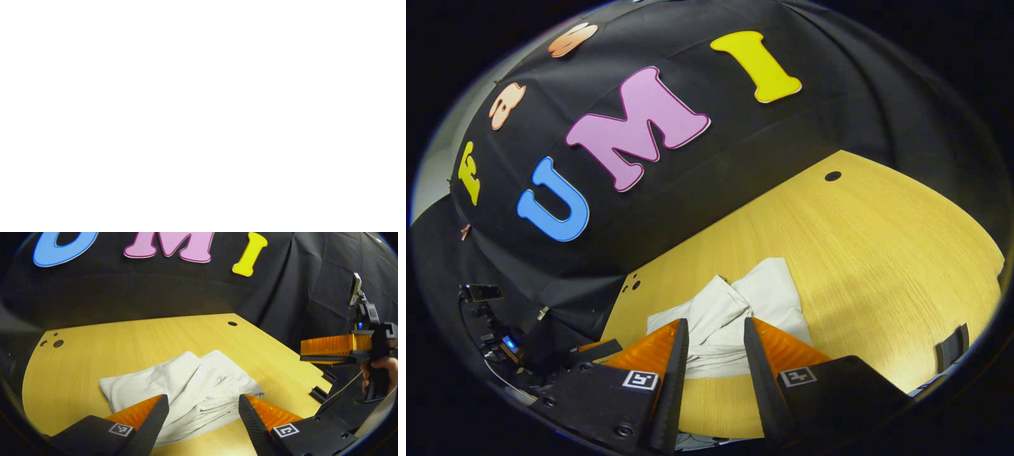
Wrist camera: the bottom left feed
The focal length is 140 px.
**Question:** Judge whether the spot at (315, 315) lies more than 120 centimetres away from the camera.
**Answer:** no

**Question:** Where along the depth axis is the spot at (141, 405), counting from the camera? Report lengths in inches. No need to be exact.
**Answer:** 4 inches

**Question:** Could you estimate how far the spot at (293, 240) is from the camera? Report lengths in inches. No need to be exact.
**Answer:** 18 inches

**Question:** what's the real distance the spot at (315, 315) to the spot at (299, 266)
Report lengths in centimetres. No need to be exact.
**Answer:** 38 centimetres

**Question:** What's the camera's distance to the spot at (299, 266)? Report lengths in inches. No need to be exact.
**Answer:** 24 inches

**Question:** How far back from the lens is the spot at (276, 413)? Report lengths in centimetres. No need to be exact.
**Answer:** 9 centimetres

